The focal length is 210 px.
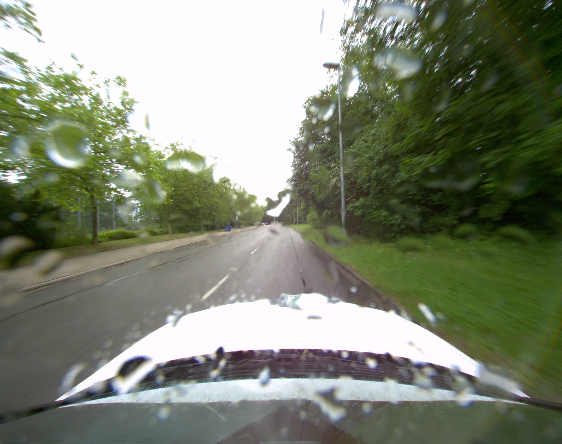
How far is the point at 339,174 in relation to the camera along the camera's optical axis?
11.7 m

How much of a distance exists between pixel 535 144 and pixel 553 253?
2030 millimetres

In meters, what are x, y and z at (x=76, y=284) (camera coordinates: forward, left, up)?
(5.70, 5.66, -1.71)

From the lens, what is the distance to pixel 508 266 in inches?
167

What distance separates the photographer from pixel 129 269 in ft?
24.6

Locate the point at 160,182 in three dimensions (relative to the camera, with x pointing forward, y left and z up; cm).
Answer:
(1332, 787, 237)

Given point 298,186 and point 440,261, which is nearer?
point 440,261

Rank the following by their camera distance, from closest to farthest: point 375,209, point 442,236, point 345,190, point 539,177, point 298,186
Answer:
point 539,177, point 442,236, point 375,209, point 345,190, point 298,186

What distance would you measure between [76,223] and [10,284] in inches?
539

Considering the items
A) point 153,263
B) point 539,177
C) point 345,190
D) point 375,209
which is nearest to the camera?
point 539,177

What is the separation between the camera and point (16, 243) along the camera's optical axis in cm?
1095

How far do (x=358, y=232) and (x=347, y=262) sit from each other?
7961mm

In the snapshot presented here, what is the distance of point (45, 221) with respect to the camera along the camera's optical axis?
40.3 ft

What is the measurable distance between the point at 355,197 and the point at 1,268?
1510 cm

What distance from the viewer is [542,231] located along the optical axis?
211 inches

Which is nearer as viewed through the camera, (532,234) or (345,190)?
(532,234)

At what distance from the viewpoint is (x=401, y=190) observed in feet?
30.3

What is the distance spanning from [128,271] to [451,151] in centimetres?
1056

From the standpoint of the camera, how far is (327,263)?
7.43 metres

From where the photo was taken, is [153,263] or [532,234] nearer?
[532,234]

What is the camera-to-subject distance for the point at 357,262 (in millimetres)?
6422

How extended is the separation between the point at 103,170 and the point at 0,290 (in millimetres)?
7274

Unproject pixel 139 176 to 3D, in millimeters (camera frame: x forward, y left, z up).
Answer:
(12667, 8760, 2646)
